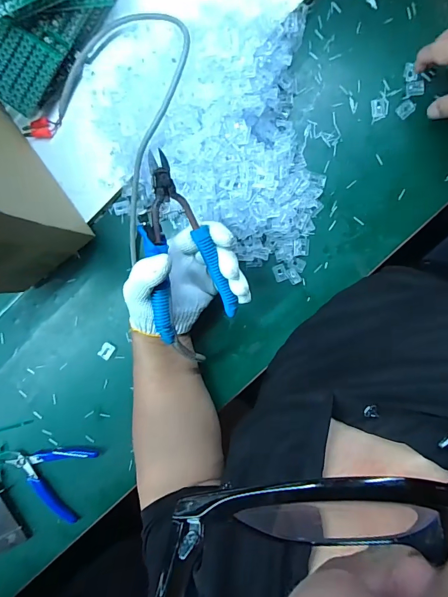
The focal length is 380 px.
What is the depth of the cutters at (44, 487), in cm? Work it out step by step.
Edges: (16, 455), (99, 455)
True span ≈ 11.3 cm
Span in the image = 99 - 16 = 83 px
Distance from the camera = focal length · true span / span in the image = 380 · 11.3 / 83 = 51.7 cm
